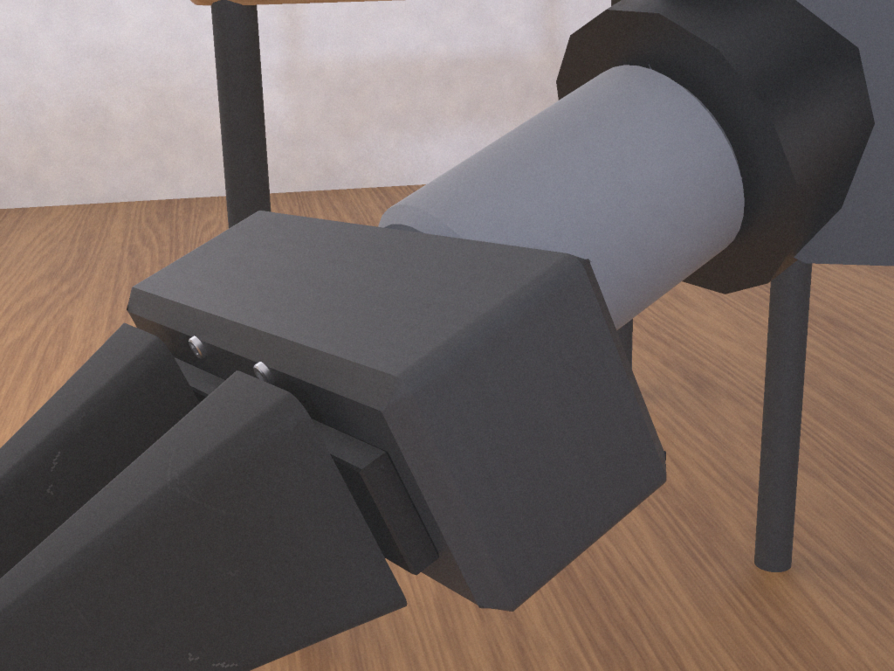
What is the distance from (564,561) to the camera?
0.212 m

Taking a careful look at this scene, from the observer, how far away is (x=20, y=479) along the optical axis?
24.3 centimetres

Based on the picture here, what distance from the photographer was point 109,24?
229.3 centimetres

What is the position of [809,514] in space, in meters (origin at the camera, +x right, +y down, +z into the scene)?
(0.305, 0.150, 1.025)

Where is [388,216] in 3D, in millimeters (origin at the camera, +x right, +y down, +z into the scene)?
(-13, -26, 268)

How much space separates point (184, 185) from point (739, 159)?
2.219 metres

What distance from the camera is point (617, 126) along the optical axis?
0.269 metres

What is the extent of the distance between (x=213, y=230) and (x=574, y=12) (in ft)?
2.850

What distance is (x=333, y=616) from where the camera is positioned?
0.215 metres

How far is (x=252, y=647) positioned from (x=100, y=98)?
226.4 cm

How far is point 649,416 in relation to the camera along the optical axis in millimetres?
222

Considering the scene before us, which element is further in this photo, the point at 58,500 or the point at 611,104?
the point at 611,104

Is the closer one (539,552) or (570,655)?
(539,552)

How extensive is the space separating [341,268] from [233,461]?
5.8cm

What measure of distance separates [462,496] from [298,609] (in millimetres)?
39

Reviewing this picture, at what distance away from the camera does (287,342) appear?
0.224 metres

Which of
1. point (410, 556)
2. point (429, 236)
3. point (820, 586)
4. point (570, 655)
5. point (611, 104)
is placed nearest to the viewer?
point (410, 556)

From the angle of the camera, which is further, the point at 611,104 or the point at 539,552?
the point at 611,104

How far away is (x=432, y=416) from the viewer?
0.632 ft

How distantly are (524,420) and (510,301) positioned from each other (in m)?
0.020

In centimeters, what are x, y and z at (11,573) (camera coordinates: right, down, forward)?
(-7.3, 4.0, 20.6)

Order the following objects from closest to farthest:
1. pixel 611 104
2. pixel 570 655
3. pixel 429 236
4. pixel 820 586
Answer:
pixel 429 236
pixel 611 104
pixel 570 655
pixel 820 586

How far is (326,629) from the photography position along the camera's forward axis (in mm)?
216
